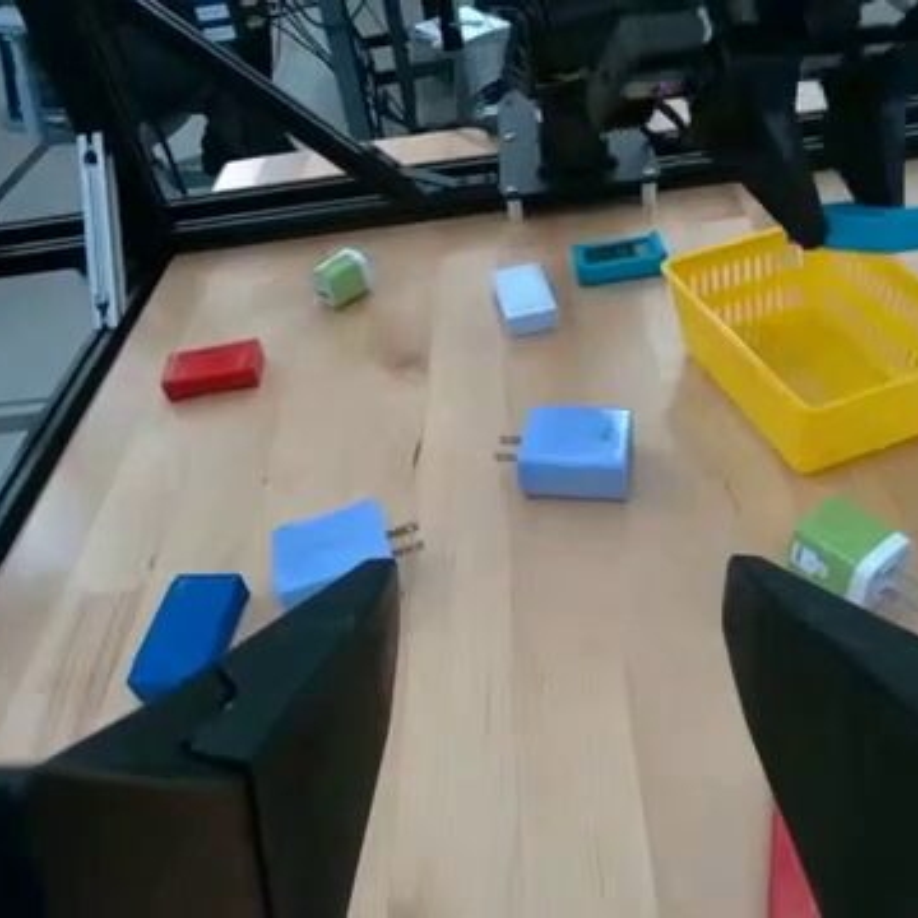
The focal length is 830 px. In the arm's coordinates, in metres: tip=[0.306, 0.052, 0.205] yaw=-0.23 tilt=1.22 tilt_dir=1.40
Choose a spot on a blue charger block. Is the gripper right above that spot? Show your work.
Blue charger block: at (575, 460)
Where the gripper would land: below the picture
Offset right in the picture ≈ 0.000 m
Offset up in the picture ≈ 0.240 m
Picture right, in the arm's axes = (cos(yaw), sin(yaw)) = (cos(-0.23), sin(-0.23)) = (0.974, -0.228)
Picture up, in the arm's axes = (-sin(yaw), cos(yaw)) = (0.228, 0.974)
Move = offset right × picture right + offset up × picture up = 0.000 × (0.974, -0.228) + 0.240 × (0.228, 0.974) = (0.055, 0.234) m
Target = tip + move = (0.306, 0.052) + (0.055, 0.234) = (0.361, 0.286) m
Length of the move = √(0.055² + 0.234²) = 0.240 m
Lined up (within 0.02 m)? 0.240 ≥ 0.02, so no
